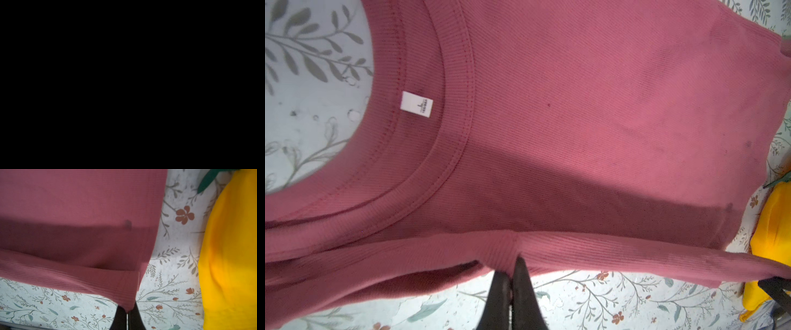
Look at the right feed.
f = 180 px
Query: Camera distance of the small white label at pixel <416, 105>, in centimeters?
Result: 10.3 cm from the camera.
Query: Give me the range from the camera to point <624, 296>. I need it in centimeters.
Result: Looks like 20.4 cm.
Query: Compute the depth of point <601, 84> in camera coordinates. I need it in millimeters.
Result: 134 mm.
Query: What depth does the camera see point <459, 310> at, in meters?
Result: About 0.153 m from the camera.
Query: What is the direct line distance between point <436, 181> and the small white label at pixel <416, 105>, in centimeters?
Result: 4.3 cm or so.
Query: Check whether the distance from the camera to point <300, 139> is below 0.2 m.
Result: Yes.
